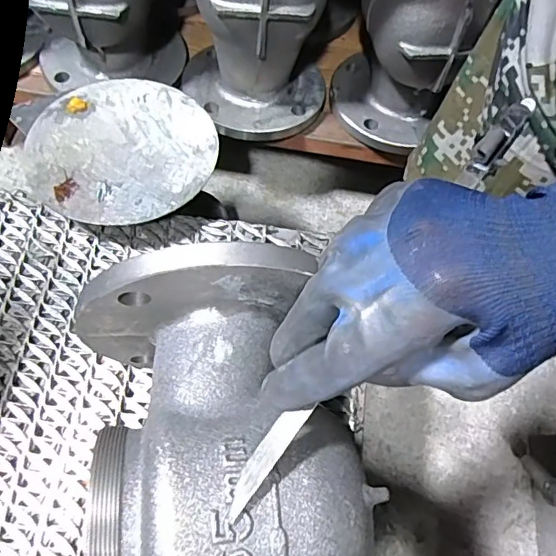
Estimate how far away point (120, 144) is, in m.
0.46
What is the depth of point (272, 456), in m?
0.23
